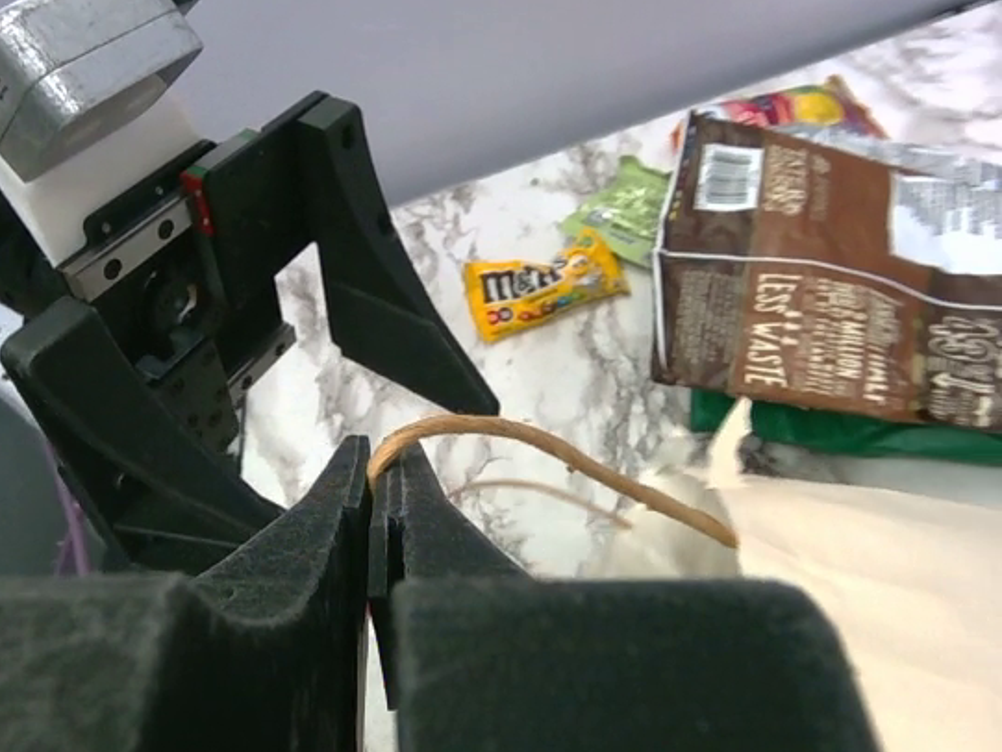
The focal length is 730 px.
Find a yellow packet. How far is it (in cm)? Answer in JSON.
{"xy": [513, 295], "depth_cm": 57.6}
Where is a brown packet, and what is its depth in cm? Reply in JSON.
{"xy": [830, 280], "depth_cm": 39.1}
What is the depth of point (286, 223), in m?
0.242
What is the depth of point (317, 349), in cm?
65.6
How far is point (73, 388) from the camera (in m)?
0.169
